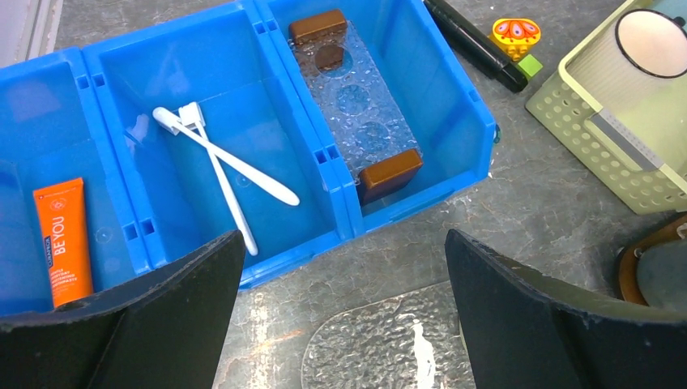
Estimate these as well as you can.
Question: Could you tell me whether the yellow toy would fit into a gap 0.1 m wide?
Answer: Yep.

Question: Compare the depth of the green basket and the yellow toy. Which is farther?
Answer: yellow toy

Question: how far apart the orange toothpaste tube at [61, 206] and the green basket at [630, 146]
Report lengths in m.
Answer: 0.576

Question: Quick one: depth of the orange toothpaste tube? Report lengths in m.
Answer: 0.346

